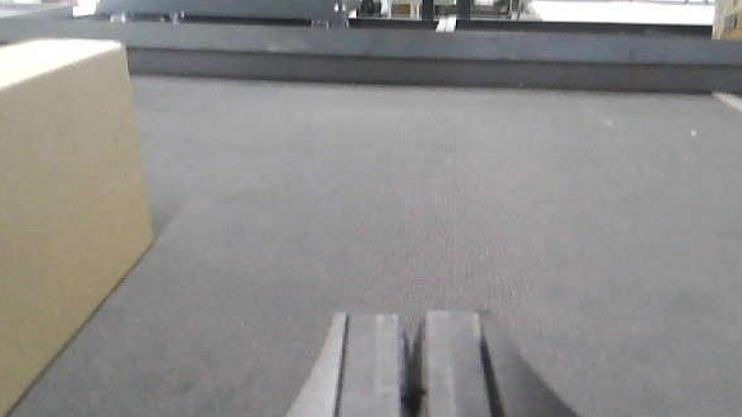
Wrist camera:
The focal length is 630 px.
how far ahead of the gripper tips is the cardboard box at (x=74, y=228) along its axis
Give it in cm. Roughly 25.0 cm.
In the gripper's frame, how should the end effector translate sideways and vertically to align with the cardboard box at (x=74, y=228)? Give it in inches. 7.7 in left and 3.7 in down.
